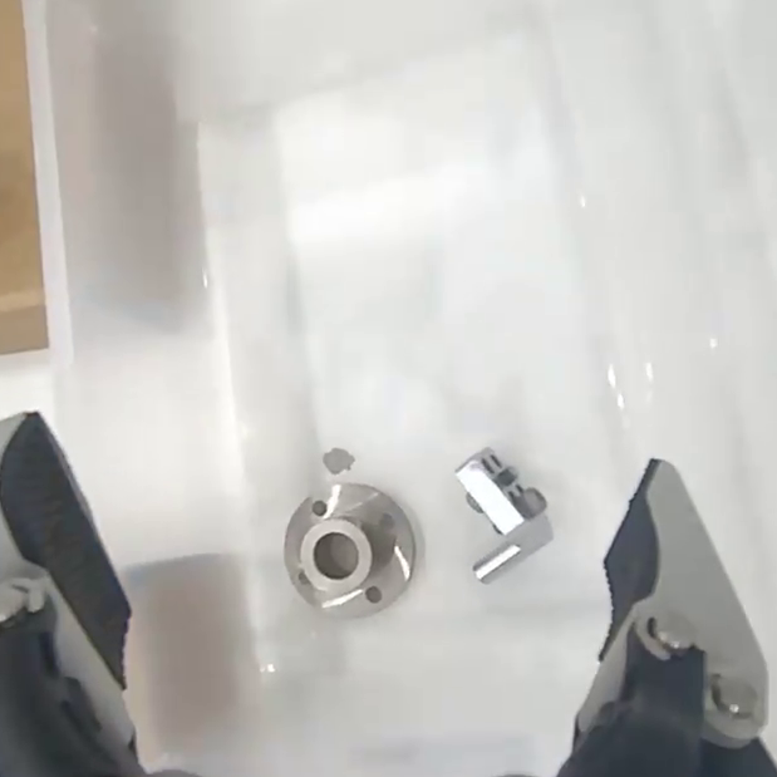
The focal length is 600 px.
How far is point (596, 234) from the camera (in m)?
0.239
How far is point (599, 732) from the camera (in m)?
0.075
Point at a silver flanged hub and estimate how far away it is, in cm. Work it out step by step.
Location: (349, 541)
Edge pixels: (350, 483), (350, 616)
Size in pixels = 616 - 483 = 133 px
True size ≈ 5.7 cm
Distance from the camera = focal length × true size / size in pixels = 600 × 5.7 / 133 = 25.7 cm
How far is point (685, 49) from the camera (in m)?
0.229
